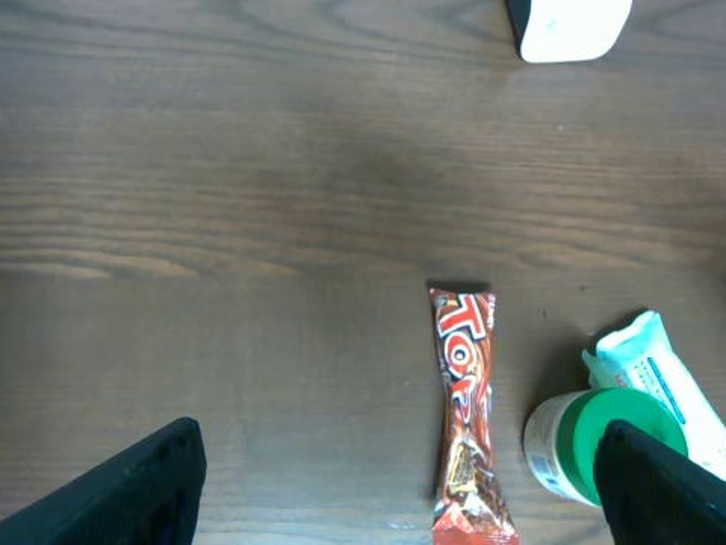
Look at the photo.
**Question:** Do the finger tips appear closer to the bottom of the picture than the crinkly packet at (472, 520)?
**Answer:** no

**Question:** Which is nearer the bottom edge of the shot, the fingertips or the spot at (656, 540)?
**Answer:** the spot at (656, 540)

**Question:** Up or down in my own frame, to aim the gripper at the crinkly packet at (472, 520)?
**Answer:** down

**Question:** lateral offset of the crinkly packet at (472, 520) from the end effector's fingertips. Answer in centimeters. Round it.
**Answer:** 5 cm to the right

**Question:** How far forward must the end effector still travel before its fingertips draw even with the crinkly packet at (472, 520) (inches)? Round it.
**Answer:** about 5 in

